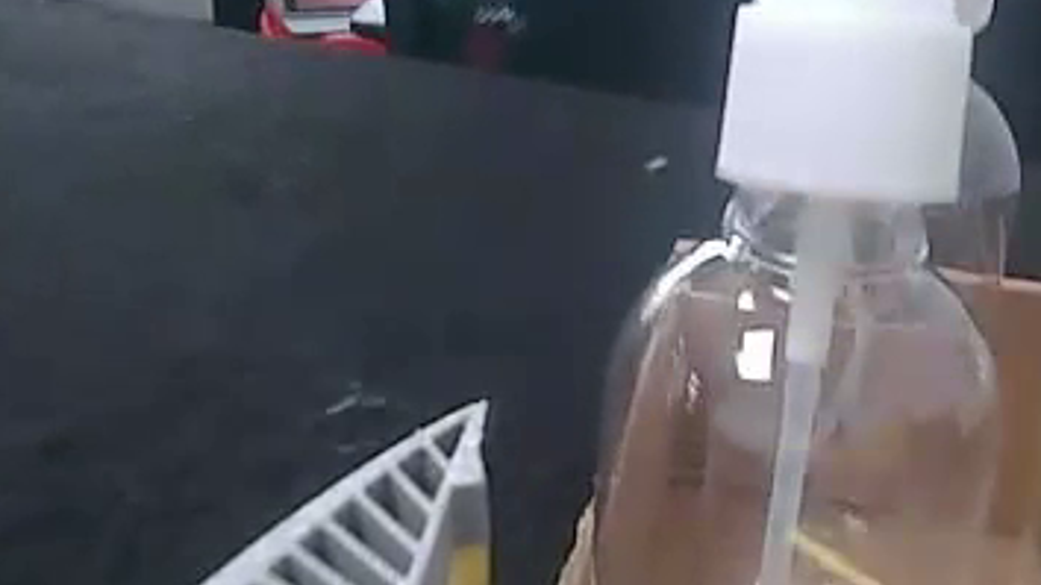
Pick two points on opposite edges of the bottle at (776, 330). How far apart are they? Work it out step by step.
Physical size ≈ 3.9 cm
Opposite edges: (635, 313), (989, 356)
Size in pixels = √((989 − 635)² + (356 − 313)²) = 357 px
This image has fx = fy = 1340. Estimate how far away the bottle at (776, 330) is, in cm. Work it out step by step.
Depth = focal length × physical size ÷ size in pixels = 1340 × 3.9 ÷ 357 = 14.6 cm
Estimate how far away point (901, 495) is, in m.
0.141
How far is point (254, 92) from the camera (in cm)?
45.8
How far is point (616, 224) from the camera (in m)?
0.383
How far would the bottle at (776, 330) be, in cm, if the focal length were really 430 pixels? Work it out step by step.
Depth = focal length × physical size ÷ size in pixels = 430 × 3.9 ÷ 357 = 4.7 cm
